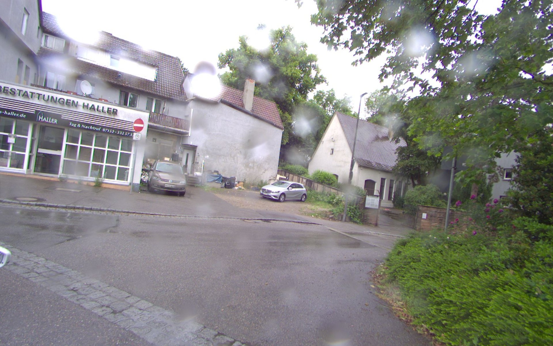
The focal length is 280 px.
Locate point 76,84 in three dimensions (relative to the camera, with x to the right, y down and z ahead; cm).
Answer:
(-1491, -683, 2103)

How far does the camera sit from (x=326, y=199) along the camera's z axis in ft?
70.2

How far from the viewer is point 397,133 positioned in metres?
30.3

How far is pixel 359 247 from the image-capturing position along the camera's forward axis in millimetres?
19031

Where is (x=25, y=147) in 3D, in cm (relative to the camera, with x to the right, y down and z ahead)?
(-1106, -139, 1245)

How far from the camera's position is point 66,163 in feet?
42.0

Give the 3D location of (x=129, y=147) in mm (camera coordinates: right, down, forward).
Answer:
(-7257, -1546, 13872)

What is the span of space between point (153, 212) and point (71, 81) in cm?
1763

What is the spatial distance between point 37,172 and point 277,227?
37.2 ft

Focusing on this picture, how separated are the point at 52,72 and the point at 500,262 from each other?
87.1 feet

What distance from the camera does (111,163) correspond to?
13.7 m

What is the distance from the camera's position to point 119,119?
1348 centimetres

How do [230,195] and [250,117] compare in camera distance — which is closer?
[230,195]

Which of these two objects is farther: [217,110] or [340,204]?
[217,110]

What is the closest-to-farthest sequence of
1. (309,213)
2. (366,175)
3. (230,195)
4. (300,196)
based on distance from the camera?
1. (309,213)
2. (230,195)
3. (300,196)
4. (366,175)

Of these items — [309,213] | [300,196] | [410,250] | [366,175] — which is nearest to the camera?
[410,250]

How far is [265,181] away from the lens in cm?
2824

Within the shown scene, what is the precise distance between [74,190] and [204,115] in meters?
15.6

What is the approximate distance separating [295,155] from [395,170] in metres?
24.0

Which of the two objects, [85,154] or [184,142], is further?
[184,142]

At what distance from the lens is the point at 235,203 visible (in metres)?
16.2

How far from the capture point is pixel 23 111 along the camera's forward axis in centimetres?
1263

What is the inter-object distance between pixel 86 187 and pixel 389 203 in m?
29.5
